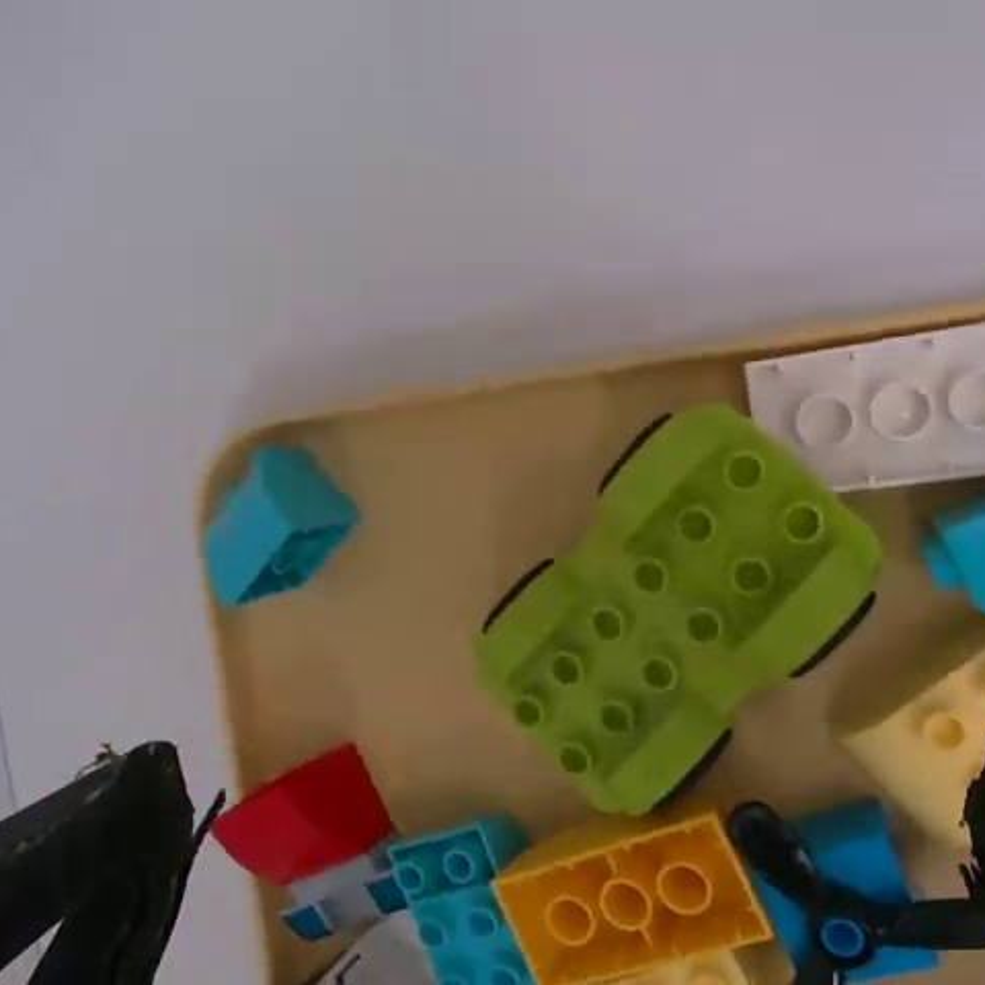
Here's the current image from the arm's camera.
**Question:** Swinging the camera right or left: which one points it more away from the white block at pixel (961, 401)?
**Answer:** Left

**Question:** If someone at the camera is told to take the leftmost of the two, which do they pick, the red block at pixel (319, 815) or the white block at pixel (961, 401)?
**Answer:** The red block

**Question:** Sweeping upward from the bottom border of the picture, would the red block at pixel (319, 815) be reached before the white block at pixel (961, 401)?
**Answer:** Yes

